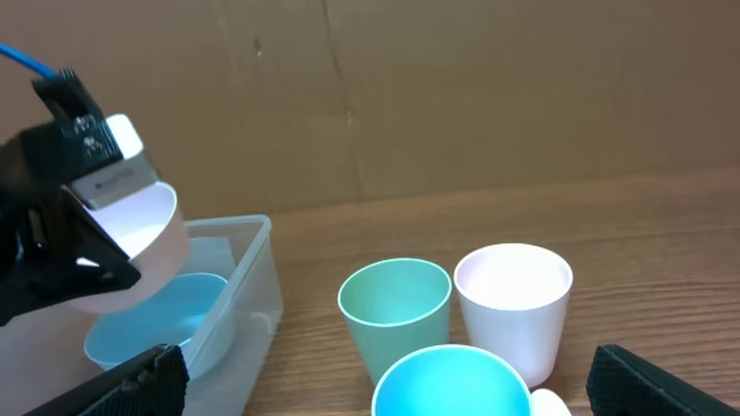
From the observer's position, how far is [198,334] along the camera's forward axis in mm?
258

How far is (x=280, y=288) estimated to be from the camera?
0.47 meters

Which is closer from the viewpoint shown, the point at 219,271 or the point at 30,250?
the point at 30,250

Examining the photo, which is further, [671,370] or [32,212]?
[671,370]

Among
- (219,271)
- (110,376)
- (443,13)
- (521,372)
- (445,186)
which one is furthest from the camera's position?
(445,186)

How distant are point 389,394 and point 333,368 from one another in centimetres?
13.8

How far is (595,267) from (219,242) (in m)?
0.36

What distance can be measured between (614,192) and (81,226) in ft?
1.82

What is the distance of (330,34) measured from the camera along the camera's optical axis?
21.41 inches

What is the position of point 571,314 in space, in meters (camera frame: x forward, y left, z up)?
(0.354, -0.172, -0.091)

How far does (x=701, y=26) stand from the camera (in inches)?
19.34

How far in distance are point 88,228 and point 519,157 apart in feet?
1.66

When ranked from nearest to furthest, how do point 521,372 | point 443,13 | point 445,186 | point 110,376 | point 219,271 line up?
point 110,376, point 521,372, point 219,271, point 443,13, point 445,186

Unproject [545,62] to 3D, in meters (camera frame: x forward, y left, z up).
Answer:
(0.528, -0.220, 0.183)

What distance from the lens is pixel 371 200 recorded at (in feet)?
2.09

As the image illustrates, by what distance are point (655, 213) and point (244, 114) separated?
0.54 metres

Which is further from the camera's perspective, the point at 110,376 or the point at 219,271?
the point at 219,271

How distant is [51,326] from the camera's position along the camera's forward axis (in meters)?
0.35

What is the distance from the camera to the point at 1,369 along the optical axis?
31.2cm

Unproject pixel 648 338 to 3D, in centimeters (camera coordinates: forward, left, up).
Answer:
(31.6, -21.4, -10.0)

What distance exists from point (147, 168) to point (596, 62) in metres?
0.52

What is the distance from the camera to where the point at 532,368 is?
282mm

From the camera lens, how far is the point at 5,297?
0.722 feet
